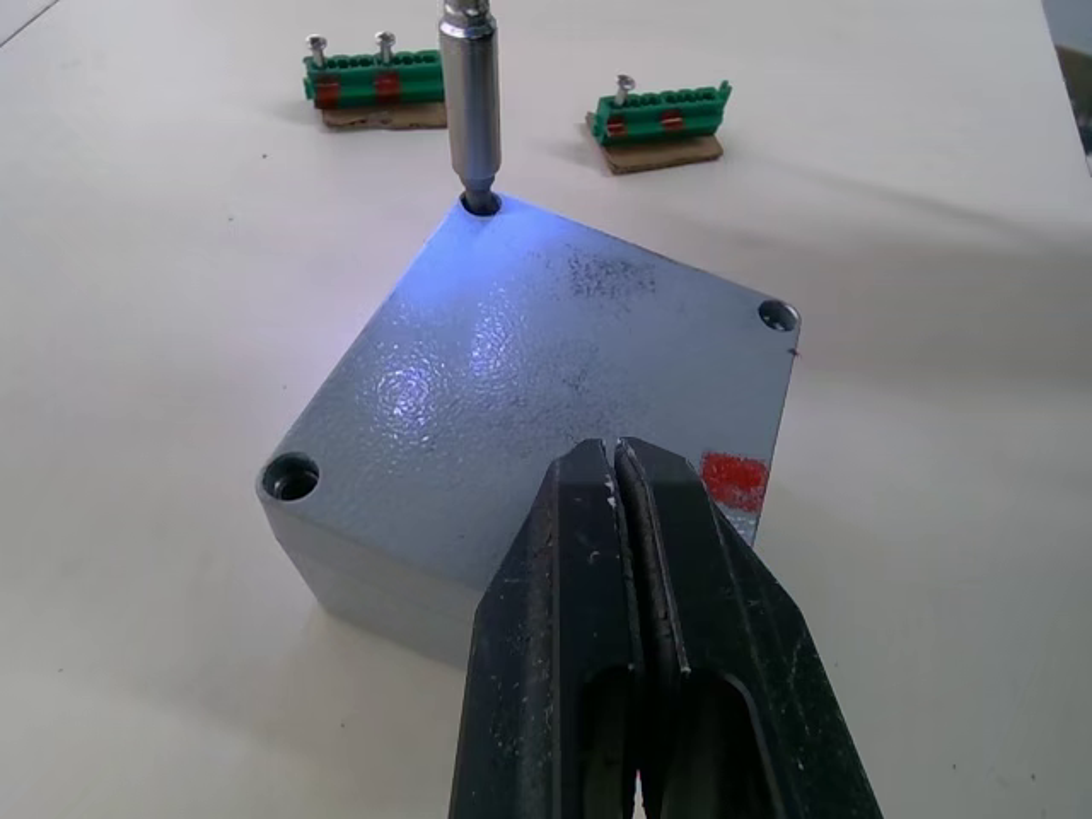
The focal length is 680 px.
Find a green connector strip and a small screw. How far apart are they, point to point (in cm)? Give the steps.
Green connector strip: pixel (688, 111), depth: about 21.3 cm
Small screw: pixel (627, 84), depth: about 20.2 cm
Difference in the image plane: about 2.1 cm
Depth difference = 21.3 - 20.2 = 1.1 cm
Distance = sqrt(difference in the image plane^2 + depth difference^2) = sqrt(2.1^2 + 1.1^2) = 2.4 cm
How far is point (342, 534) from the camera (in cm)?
8.9
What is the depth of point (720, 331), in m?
0.12
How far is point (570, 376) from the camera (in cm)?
10.9
